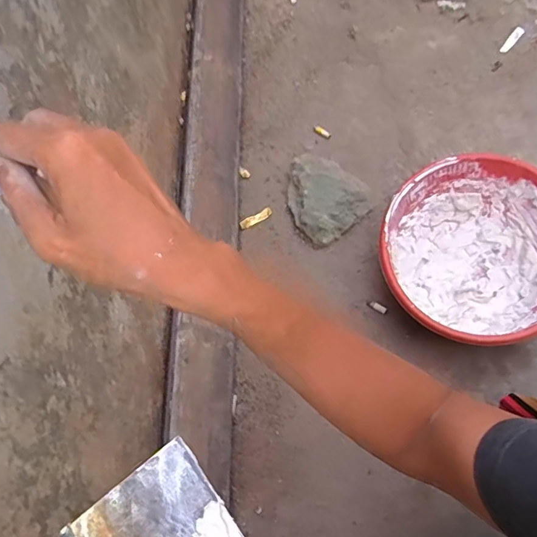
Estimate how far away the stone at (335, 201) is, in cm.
74.0
